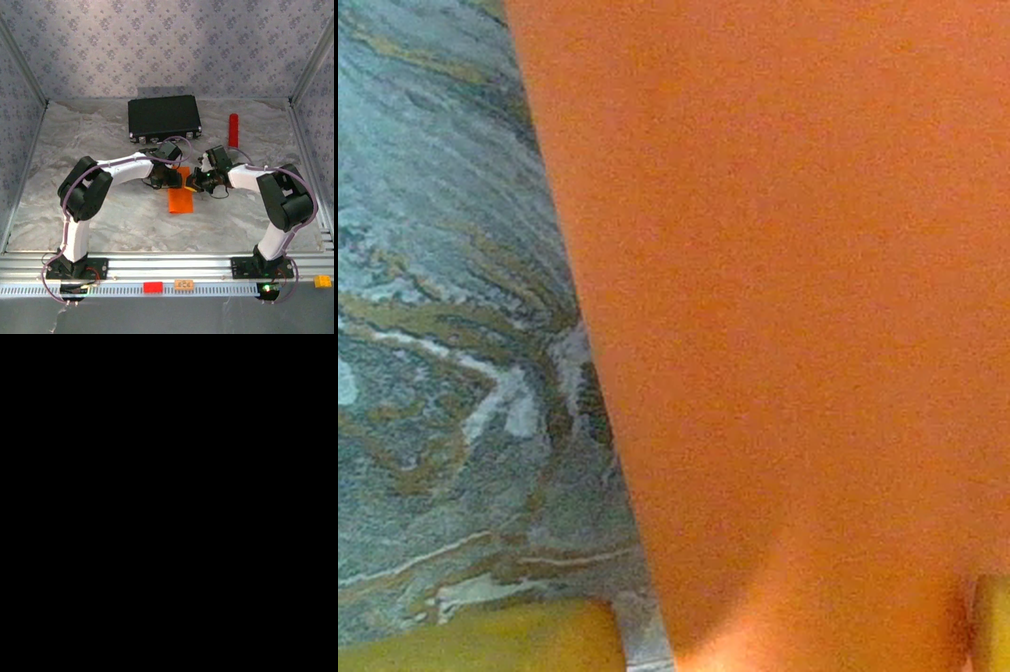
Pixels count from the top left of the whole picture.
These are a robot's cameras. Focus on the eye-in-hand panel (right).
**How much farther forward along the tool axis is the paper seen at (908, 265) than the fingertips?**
0.4 in

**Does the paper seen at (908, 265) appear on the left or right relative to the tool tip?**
Right

